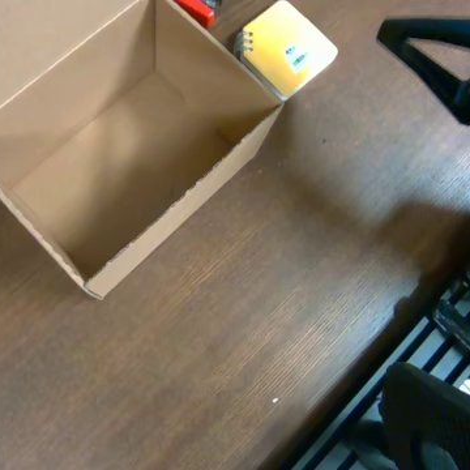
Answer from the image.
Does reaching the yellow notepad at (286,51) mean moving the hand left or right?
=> Right.
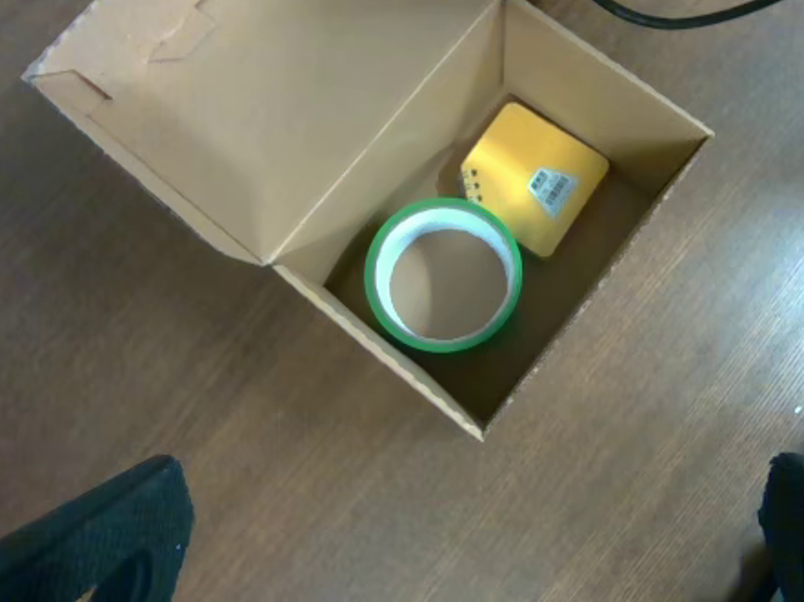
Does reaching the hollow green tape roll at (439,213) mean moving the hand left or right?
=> Left.
